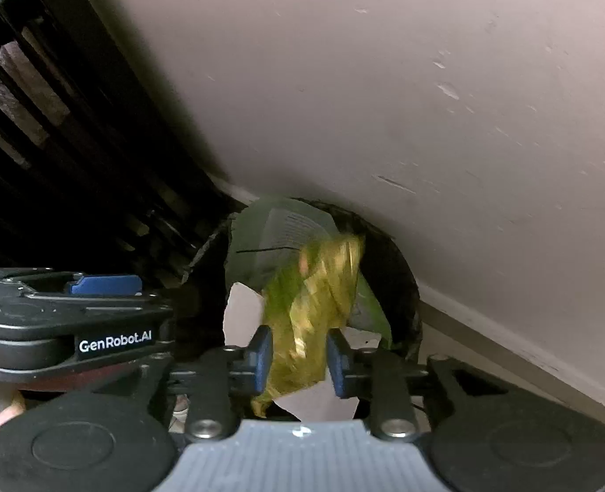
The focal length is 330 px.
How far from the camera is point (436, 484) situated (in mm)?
40

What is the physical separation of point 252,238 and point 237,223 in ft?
0.08

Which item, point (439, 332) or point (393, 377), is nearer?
point (393, 377)

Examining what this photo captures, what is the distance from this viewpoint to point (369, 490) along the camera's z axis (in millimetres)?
40

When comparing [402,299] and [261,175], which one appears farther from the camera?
[261,175]

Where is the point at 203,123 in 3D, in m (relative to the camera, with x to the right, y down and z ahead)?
(-0.126, -0.157, 0.387)

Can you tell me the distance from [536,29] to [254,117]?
258mm

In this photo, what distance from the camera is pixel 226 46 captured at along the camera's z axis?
0.22 meters

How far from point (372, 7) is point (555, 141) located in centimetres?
11.1

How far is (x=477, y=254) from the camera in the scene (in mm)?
248

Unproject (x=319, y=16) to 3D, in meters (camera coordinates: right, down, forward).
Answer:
(0.009, -0.129, 0.152)

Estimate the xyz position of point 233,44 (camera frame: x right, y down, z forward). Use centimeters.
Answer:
(-5.3, -15.7, 21.7)

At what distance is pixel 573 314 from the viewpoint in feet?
0.68

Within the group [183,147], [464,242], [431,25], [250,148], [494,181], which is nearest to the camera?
[431,25]

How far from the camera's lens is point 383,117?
0.20 metres

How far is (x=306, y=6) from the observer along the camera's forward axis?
0.15 m

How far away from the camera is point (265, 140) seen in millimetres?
325

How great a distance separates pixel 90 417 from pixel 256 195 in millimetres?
466

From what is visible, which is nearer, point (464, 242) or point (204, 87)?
point (464, 242)

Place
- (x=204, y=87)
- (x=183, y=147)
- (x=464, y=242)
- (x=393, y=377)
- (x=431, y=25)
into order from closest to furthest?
(x=393, y=377) < (x=431, y=25) < (x=464, y=242) < (x=204, y=87) < (x=183, y=147)

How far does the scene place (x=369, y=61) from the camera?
16.3 cm

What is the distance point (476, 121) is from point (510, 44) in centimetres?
5.5

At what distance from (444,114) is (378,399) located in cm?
15.6
